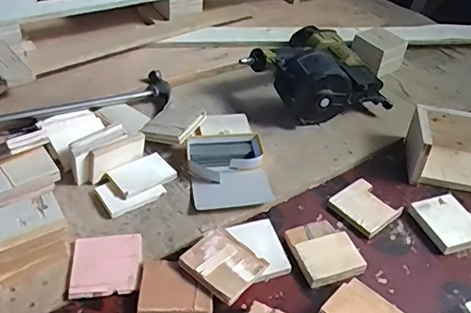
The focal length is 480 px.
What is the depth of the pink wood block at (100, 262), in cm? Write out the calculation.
Edges: (70, 267), (140, 267)
Physical size ~ 9.2 cm
Size in the image = 140 - 70 = 70 px
Depth = focal length * physical size / size in the image = 480 * 9.2 / 70 = 63.1 cm
